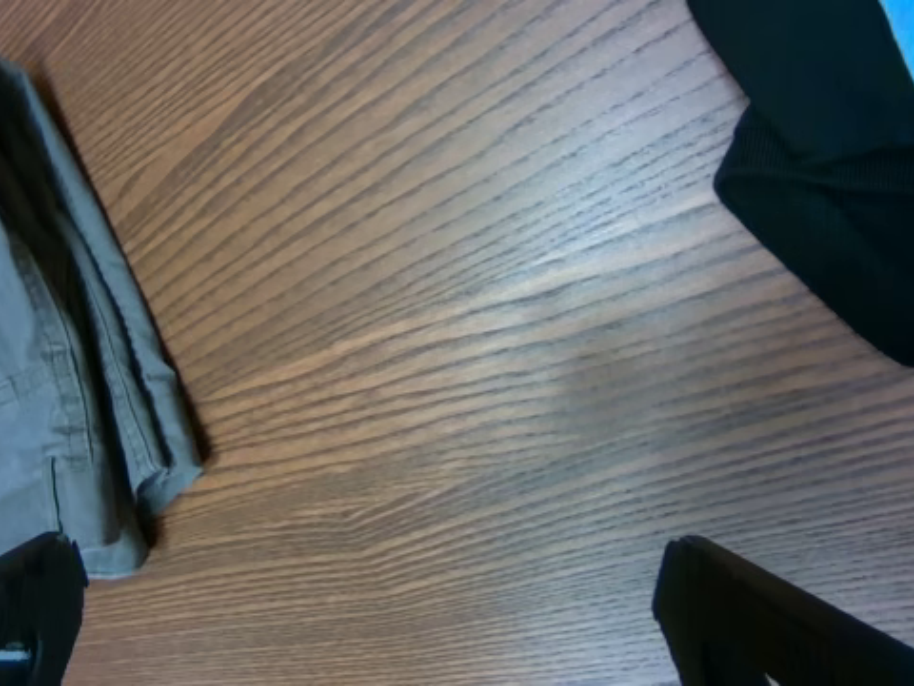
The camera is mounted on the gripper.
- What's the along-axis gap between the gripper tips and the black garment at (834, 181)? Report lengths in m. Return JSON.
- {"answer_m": 0.109}
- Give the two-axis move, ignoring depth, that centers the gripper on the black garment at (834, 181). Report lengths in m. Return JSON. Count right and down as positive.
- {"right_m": 0.134, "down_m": -0.039}
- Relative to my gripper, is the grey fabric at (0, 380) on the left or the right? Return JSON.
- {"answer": "left"}
